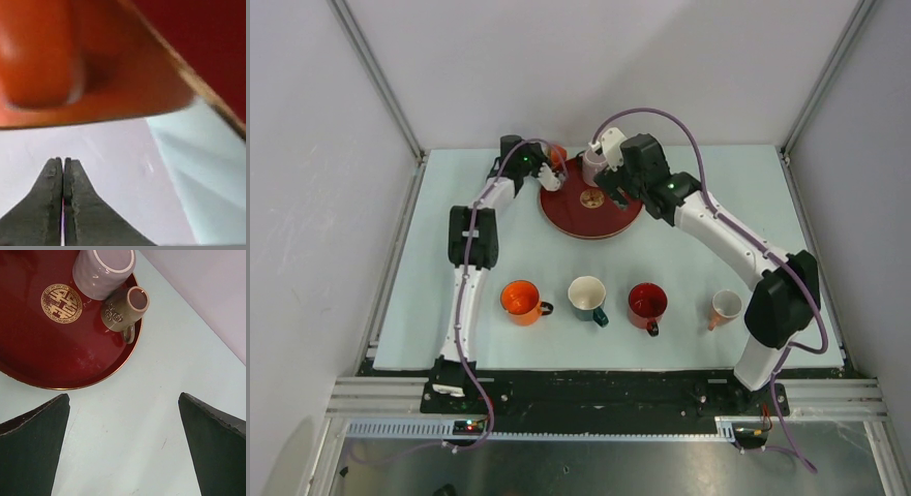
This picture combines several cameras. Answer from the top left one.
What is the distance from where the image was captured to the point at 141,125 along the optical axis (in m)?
0.200

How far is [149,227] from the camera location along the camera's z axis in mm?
221

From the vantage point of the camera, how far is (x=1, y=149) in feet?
0.595

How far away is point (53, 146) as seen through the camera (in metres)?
0.195

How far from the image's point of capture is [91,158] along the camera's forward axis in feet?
0.657

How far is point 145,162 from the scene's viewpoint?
0.207 m

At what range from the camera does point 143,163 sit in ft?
0.679

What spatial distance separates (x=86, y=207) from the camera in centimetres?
9.8
